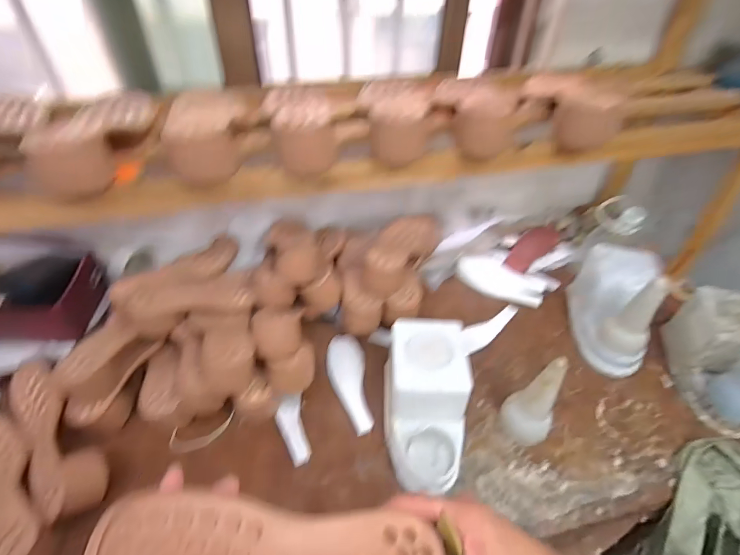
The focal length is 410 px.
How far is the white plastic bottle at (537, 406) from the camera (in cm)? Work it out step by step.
Edges: (554, 359), (529, 445)
Actual span ≈ 11.9 cm
Span in the image = √((554 − 529)² + (445 − 359)²) = 90 px
Depth = focal length × actual span / span in the image = 410 × 11.9 / 90 = 54.2 cm
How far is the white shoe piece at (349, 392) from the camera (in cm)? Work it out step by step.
Edges: (343, 335), (358, 435)
Actual span ≈ 15.8 cm
Span in the image = √((358 − 343)² + (435 − 335)²) = 101 px
Depth = focal length × actual span / span in the image = 410 × 15.8 / 101 = 64.1 cm
